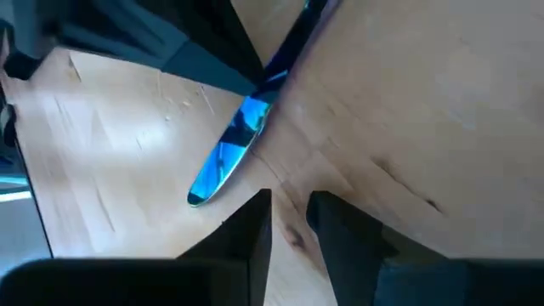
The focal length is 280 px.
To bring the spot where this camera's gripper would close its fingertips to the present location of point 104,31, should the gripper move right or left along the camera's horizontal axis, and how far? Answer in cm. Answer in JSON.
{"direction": "left", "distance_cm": 7.1}

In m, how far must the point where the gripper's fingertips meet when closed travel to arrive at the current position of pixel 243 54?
0.06

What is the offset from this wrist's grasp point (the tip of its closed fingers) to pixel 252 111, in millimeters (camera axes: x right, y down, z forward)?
(-19, -36, 12)

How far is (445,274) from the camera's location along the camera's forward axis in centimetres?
4.1

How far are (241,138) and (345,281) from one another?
0.07 meters

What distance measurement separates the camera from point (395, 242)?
0.205ft

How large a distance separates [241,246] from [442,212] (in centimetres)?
6.3

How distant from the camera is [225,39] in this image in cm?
11.2

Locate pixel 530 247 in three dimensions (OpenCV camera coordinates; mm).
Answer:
(69, 26, 72)

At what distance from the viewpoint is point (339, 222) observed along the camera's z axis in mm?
79

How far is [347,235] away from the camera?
7.5 centimetres

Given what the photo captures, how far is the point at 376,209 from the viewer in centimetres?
9.4

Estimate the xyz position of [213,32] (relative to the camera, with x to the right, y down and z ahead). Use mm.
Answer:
(-23, -47, 109)

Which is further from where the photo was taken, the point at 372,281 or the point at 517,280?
the point at 372,281

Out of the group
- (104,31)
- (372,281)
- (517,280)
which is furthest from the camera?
(104,31)

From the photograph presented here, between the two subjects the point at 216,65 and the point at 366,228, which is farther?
the point at 216,65

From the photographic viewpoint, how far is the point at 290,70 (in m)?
0.11

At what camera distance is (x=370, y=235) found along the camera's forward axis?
0.07 meters

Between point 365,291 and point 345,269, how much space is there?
0.01m

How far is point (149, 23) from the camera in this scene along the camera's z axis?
0.311 feet

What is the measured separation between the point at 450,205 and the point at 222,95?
0.345 feet

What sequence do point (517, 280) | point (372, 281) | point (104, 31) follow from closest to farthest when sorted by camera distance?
point (517, 280) → point (372, 281) → point (104, 31)

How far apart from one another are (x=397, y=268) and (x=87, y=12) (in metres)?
0.12

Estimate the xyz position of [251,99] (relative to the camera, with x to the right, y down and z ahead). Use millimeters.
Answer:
(-9, -22, 122)

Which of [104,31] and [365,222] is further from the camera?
[104,31]
